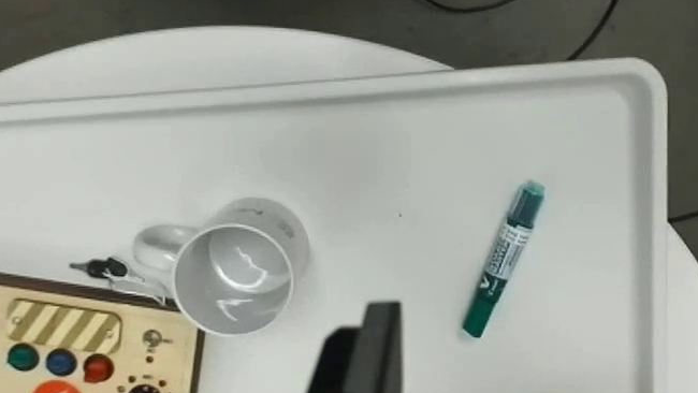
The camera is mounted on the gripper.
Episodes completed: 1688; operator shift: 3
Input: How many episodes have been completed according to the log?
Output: 1688 episodes
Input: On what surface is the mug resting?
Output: A white tray
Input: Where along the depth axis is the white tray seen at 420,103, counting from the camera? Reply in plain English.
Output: Estimated at 618 millimeters.
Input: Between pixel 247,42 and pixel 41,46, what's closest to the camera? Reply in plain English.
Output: Pixel 247,42 is nearer the lens.
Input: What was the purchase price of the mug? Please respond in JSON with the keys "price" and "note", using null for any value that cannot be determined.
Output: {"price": null, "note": "The price cannot be determined from the photo."}
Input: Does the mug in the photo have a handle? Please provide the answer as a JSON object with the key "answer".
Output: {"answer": "yes"}
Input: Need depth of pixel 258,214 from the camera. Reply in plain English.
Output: Somewhere near 593 millimeters.
